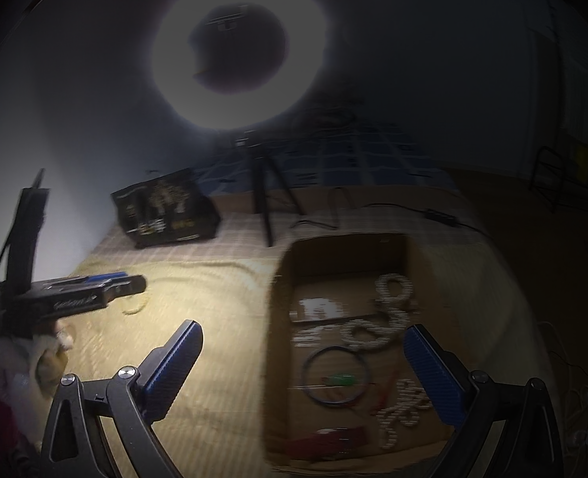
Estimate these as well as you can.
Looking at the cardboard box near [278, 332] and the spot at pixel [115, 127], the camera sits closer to the cardboard box near [278, 332].
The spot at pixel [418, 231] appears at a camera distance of 0.40 metres.
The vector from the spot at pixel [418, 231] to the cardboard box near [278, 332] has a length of 0.31 metres.
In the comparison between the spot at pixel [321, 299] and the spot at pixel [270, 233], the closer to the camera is the spot at pixel [321, 299].
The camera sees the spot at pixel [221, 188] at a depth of 0.71 metres.
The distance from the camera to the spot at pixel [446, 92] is 1.16 metres.
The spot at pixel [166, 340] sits 0.28 metres from the camera.
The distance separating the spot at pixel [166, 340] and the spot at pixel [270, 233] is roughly 0.26 metres.
